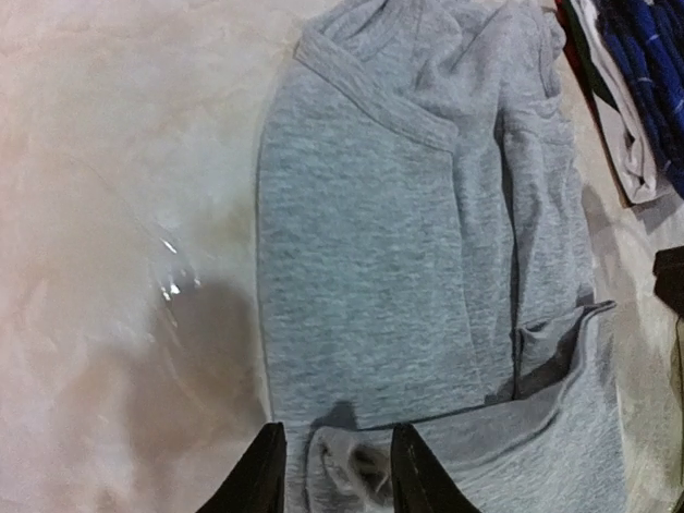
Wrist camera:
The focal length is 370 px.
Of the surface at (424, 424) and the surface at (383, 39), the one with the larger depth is the surface at (383, 39).
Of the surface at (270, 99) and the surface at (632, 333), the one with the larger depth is the surface at (632, 333).
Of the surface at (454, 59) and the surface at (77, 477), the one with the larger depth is the surface at (454, 59).
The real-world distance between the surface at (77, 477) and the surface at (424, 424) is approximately 5.5 in.
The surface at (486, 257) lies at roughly 7.0 in from the camera.
